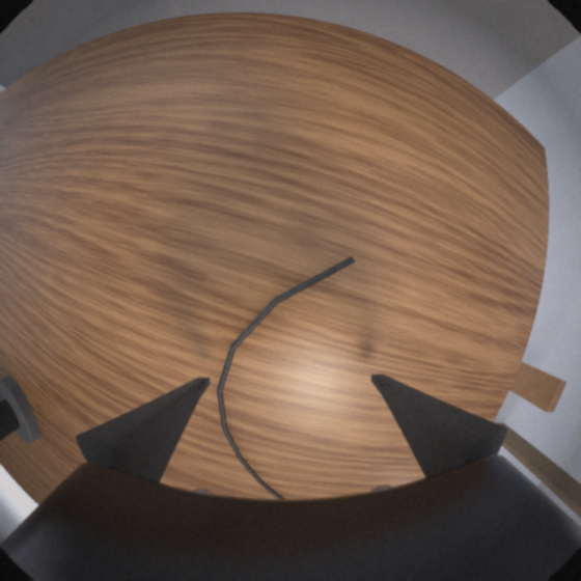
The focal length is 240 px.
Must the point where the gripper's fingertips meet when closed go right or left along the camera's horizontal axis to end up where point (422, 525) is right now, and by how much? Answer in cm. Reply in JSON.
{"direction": "right", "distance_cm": 2.0}

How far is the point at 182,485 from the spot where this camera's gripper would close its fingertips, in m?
0.150

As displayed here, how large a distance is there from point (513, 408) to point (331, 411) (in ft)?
6.785

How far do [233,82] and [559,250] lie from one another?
229.3 cm

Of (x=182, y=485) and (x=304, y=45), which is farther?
(x=182, y=485)

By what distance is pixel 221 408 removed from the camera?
130mm

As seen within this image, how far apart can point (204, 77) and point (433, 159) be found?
164 millimetres

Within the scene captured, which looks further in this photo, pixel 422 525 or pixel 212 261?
pixel 212 261

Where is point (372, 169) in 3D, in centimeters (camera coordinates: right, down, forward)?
(4.7, -7.0, 12.1)

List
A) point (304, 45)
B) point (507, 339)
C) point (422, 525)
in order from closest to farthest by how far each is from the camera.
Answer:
point (422, 525) < point (304, 45) < point (507, 339)

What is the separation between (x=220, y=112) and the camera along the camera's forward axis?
117 mm

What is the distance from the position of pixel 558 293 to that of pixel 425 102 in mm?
2176

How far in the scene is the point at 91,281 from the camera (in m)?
0.126

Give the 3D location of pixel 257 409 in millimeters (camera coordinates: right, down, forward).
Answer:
(-20, 72, 133)

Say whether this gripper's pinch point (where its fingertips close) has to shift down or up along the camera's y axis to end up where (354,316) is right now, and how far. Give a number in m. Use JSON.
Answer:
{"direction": "up", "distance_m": 0.032}

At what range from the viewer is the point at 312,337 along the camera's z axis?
12.9 cm

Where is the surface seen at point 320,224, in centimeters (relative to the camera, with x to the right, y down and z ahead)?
(1.6, -3.5, 12.4)

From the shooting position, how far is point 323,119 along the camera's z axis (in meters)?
0.118

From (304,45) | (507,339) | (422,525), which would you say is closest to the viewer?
(422,525)

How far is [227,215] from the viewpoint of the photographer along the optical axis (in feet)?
0.404

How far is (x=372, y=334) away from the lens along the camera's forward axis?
0.130 m

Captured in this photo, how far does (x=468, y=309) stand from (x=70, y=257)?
283 millimetres

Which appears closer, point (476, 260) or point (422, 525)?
point (422, 525)

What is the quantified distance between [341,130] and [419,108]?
2.64 inches

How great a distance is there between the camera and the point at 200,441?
0.136 meters

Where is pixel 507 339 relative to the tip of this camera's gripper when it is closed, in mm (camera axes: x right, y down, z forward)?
(170, -8, 14)

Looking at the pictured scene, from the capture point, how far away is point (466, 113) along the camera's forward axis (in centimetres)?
11.5
